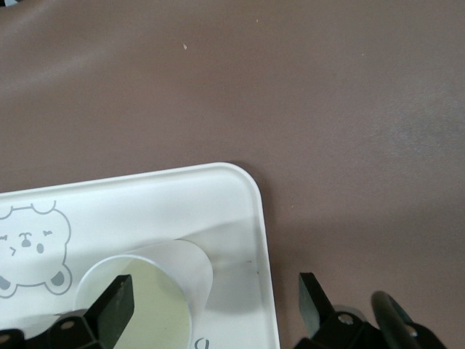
does the tool need to go right to center on the tray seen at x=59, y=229
Reply YES or NO.

NO

How much approach distance remains between the fingertips and the tray in cm? Digits only.

10.4

